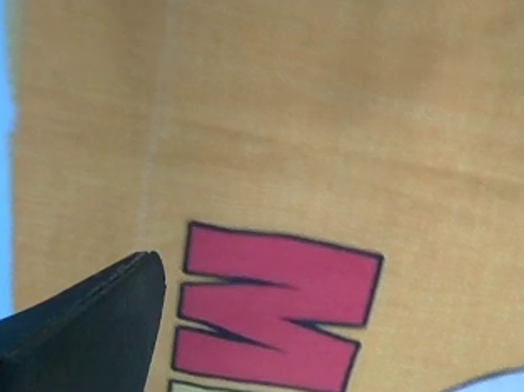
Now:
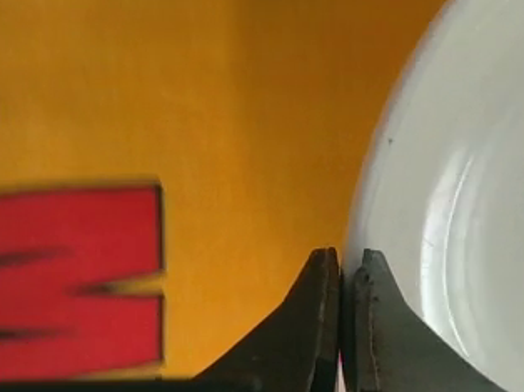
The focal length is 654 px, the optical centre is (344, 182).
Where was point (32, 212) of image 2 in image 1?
[278, 252]
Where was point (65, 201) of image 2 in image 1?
[305, 250]
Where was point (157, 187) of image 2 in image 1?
[380, 257]
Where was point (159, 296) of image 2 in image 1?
[356, 343]
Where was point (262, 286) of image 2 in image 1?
[445, 361]
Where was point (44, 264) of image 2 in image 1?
[275, 293]
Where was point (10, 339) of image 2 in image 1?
[235, 341]
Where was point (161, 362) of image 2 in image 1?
out of view
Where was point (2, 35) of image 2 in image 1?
[294, 116]
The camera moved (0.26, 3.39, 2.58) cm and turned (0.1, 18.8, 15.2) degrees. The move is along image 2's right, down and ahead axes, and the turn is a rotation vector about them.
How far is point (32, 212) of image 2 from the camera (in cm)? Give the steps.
In image 1: (278, 252)
Lens distortion: small
Without the rotation = (278, 252) rotated by (-0.1, -18.8, -15.2) degrees = (72, 306)
Disparity in y = 306 - 212 = 94 px
Pixels from centre = 306 - 182 = 124 px
Depth = (focal length * move down - pixels from centre * move ahead) / disparity = (654 * 3.39 - 124 * 2.58) / 94 = (2217.06 - 319.92) / 94 = 1897.14 / 94 = 20.2 cm
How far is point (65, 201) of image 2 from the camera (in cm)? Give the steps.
In image 1: (305, 250)
Lens distortion: small
Without the rotation = (305, 250) rotated by (-0.1, -18.8, -15.2) degrees = (101, 294)
Disparity in y = 294 - 201 = 93 px
Pixels from centre = 294 - 182 = 112 px
Depth = (focal length * move down - pixels from centre * move ahead) / disparity = (654 * 3.39 - 112 * 2.58) / 93 = (2217.06 - 288.96) / 93 = 1928.1 / 93 = 20.7 cm
